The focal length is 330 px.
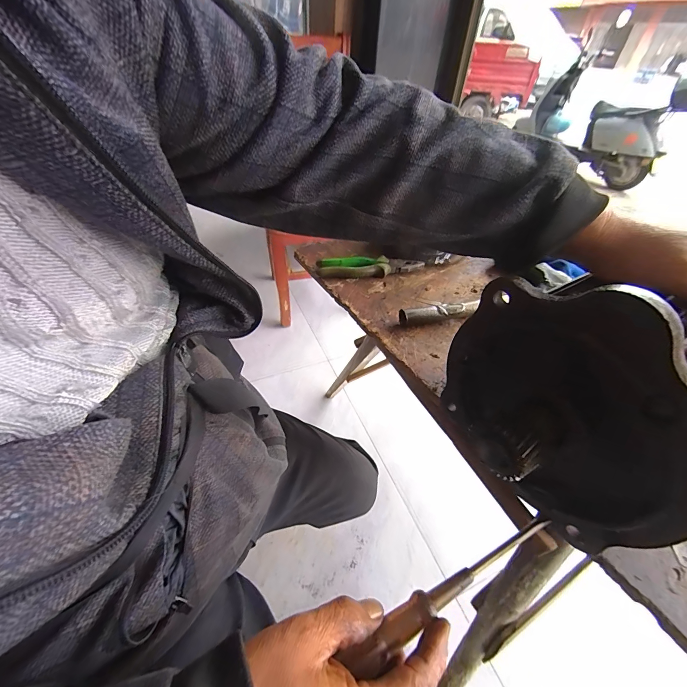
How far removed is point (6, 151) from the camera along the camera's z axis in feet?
0.407

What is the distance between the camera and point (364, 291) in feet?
1.868

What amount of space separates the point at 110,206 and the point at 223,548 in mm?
274

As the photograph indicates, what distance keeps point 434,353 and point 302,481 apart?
0.919 feet

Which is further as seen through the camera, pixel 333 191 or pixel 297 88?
pixel 333 191

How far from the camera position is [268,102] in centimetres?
22.8

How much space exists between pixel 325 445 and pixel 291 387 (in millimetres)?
640

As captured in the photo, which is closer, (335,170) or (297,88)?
(297,88)

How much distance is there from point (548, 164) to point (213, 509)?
1.235 ft

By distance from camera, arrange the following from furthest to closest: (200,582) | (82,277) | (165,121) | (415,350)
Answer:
(415,350) → (200,582) → (165,121) → (82,277)

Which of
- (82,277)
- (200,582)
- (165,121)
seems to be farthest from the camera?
(200,582)

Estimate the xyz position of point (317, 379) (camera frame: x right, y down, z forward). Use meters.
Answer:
(-0.095, 0.134, 1.210)

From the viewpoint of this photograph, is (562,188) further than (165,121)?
Yes

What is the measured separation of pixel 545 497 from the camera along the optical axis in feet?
0.969

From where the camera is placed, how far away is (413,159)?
0.257 meters

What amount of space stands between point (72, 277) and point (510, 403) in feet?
1.097

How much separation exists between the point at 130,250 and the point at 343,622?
266 mm

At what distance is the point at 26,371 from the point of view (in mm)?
160

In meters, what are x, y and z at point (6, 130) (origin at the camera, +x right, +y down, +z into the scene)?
(-0.121, -0.077, 0.118)

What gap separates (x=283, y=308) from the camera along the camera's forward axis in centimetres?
133.9

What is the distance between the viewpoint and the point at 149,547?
23.4 cm

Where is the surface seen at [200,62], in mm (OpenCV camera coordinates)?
(-89, -174, 203)

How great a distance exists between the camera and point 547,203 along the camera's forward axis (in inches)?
9.80
